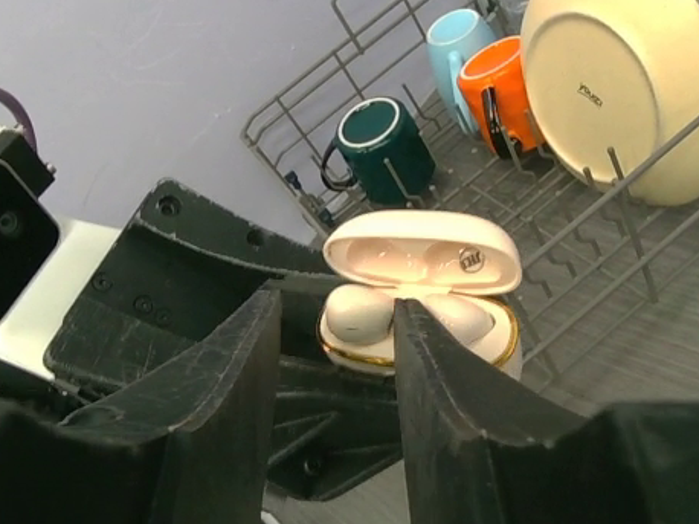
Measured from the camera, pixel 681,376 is 0.434m away.
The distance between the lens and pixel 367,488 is 0.510m.
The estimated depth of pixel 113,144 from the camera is 0.631m.
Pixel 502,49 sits 0.562m from the camera.
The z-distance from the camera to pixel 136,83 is 0.627m.
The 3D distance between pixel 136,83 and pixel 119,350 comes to 0.526m.
